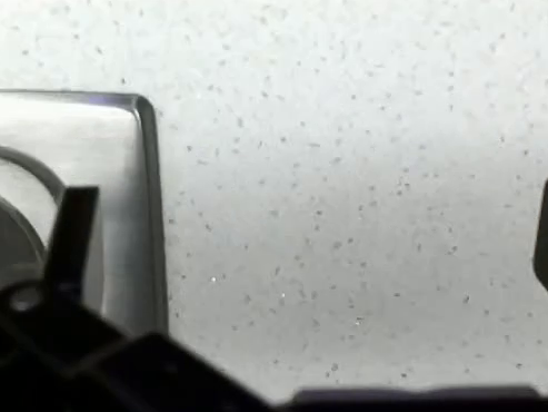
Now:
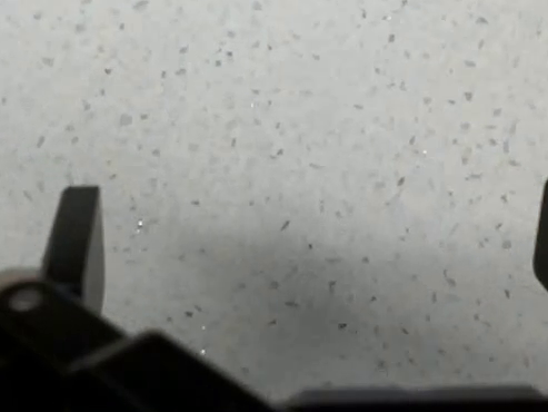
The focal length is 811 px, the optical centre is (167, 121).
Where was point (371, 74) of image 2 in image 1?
[514, 181]
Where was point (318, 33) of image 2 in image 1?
[470, 159]
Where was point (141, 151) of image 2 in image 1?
[352, 266]
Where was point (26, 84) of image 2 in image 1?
[260, 232]
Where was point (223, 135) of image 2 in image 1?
[411, 243]
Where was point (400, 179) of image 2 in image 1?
hidden
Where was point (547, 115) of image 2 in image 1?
out of view
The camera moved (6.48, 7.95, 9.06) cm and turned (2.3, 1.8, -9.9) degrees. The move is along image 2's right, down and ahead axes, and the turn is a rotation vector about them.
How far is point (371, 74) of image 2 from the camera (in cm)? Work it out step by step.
Match in image 1: (514, 181)
Lens distortion: small
With the camera's turn undone = (514, 181) rotated by (-2.3, -1.8, 9.9) degrees = (468, 269)
Parallax in y = 269 - 74 = 195 px
Pixels from centre = 269 - 121 = 148 px
Depth = (focal length × move down - pixels from centre × move ahead) / parallax = (811 × 7.95 - 148 × 9.06) / 195 = (6447.45 - 1340.88) / 195 = 5106.57 / 195 = 26.2 cm
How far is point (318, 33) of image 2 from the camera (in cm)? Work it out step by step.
Match in image 1: (470, 159)
Lens distortion: small
With the camera's turn undone = (470, 159) rotated by (-2.3, -1.8, 9.9) degrees = (429, 240)
Parallax in y = 240 - 33 = 207 px
Pixels from centre = 240 - 121 = 119 px
Depth = (focal length × move down - pixels from centre × move ahead) / parallax = (811 × 7.95 - 119 × 9.06) / 207 = (6447.45 - 1078.14) / 207 = 5369.31 / 207 = 25.9 cm
